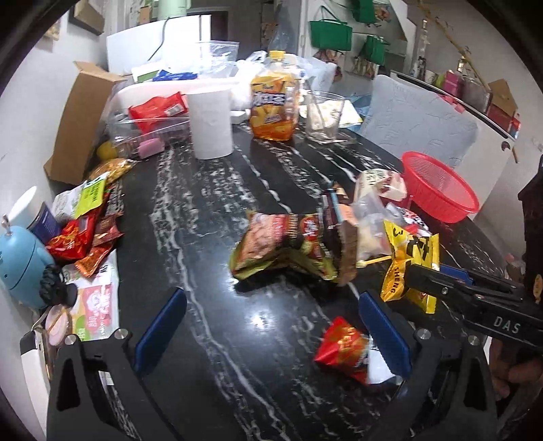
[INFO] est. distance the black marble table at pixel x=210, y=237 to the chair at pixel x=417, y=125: 74.1 centimetres
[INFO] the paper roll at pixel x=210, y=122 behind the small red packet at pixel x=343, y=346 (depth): 18.3 centimetres
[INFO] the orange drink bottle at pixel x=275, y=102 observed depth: 35.3 centimetres
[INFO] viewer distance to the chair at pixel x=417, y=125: 51.9 centimetres
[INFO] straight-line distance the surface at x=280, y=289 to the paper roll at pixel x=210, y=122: 28.7 centimetres
